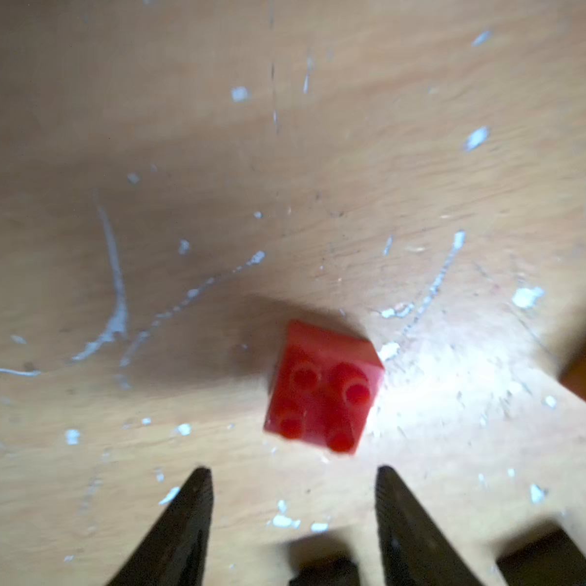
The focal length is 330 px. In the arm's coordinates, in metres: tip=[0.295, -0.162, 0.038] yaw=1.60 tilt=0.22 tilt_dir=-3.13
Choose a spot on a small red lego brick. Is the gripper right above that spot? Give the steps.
Small red lego brick: pixel (322, 388)
Where the gripper would land: (285, 411)
Offset right in the picture ≈ 0.012 m
Offset up in the picture ≈ 0.021 m
Picture right, in the arm's axes = (cos(yaw), sin(yaw)) = (cos(1.60), sin(1.60)) = (-0.029, 1.000)
Picture up, in the arm's axes = (-sin(yaw), cos(yaw)) = (-1.000, -0.029)
Move = offset right × picture right + offset up × picture up = 0.012 × (-0.029, 1.000) + 0.021 × (-1.000, -0.029) = (-0.021, 0.011) m
New position = tip + move = (0.295, -0.162) + (-0.021, 0.011) = (0.274, -0.151) m
Distance to move = √((-0.021)² + 0.011²) = 0.024 m
Lined up (within 0.02 m)? 0.024 ≥ 0.02, so no
